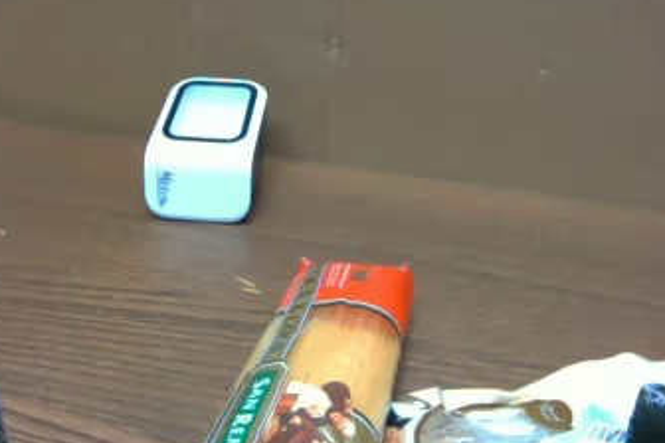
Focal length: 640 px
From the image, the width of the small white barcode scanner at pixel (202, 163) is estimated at 9.4 cm.
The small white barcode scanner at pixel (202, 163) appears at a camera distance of 52.0 cm.
